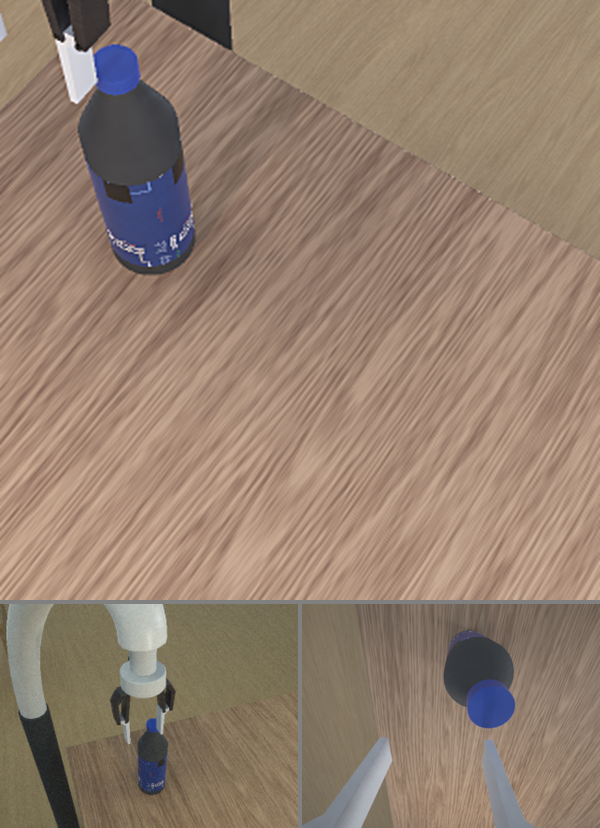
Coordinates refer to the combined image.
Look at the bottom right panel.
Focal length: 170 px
How far is the bottle located at (477, 668) from the fingertips, broken down into sideways, up-down and forward-back (cm)?
I'd say 2.9 centimeters right, 4.8 centimeters up and 3.8 centimeters forward.
